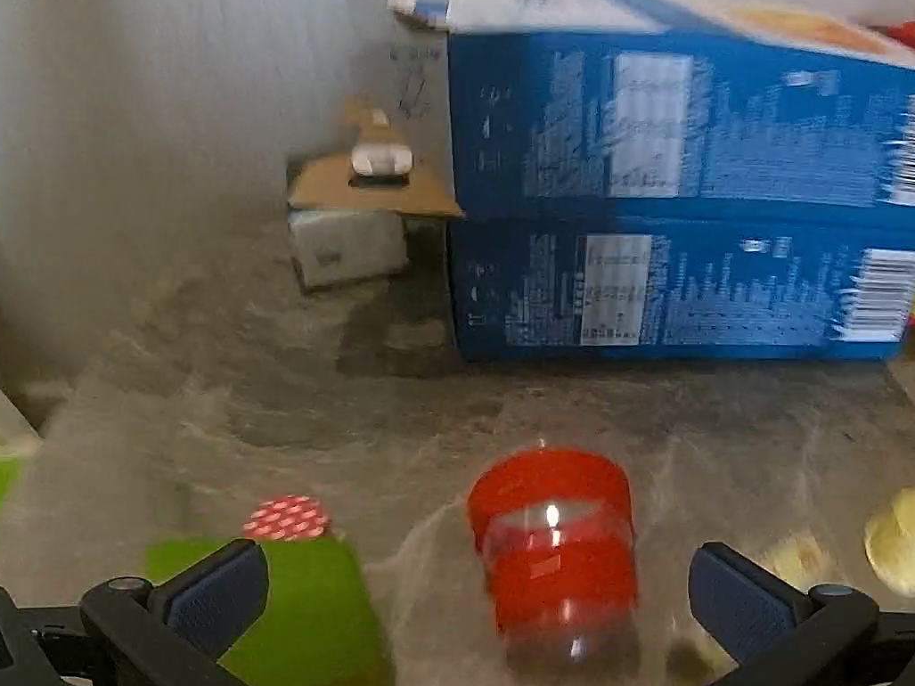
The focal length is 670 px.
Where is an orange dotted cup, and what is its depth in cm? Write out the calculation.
Pixel: (549, 512)
Edge pixels: (545, 448), (559, 642)
Apparent size = √((559 − 545)² + (642 − 448)²) = 195 px
Real size ≈ 7.4 cm
Distance from the camera = focal length × real size ÷ apparent size = 670 × 7.4 ÷ 195 = 25.4 cm
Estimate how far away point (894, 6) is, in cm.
45.5
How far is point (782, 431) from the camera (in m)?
0.348
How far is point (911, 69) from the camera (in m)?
0.269
